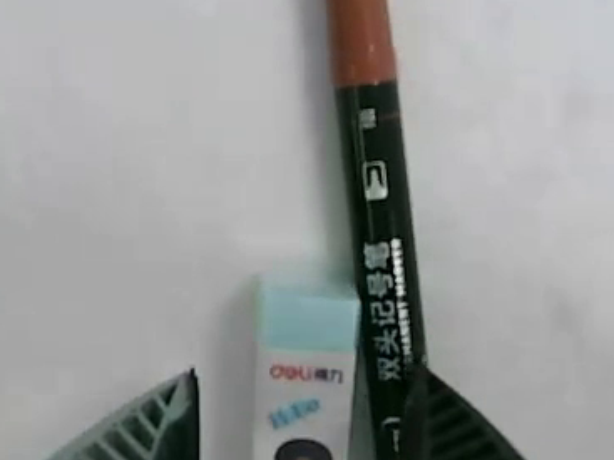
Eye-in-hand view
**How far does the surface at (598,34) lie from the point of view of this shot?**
About 13.0 centimetres from the camera.

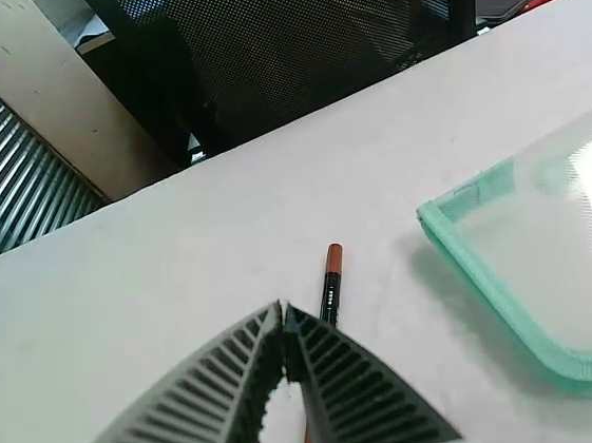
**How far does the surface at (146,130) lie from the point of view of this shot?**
About 146.0 centimetres from the camera.

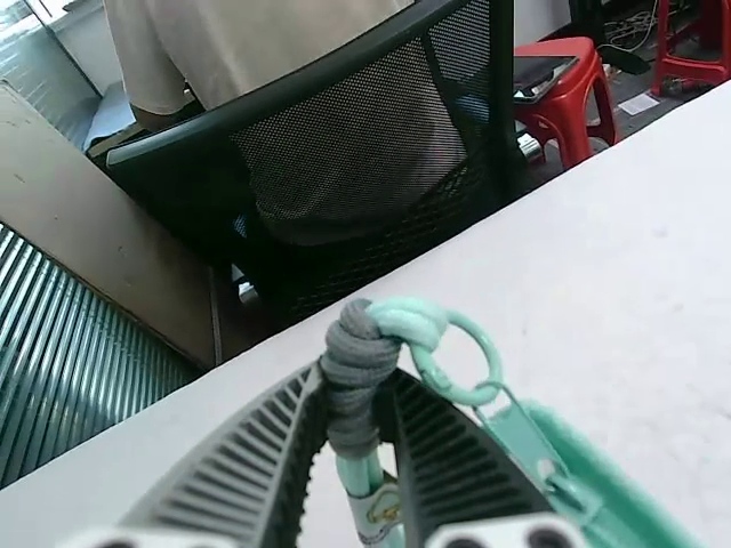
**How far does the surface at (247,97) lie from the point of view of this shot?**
About 51.7 centimetres from the camera.

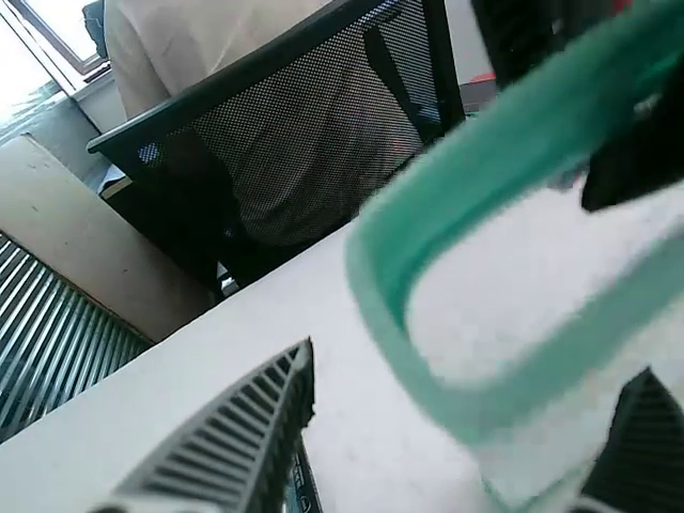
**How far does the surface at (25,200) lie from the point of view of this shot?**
About 108.3 centimetres from the camera.

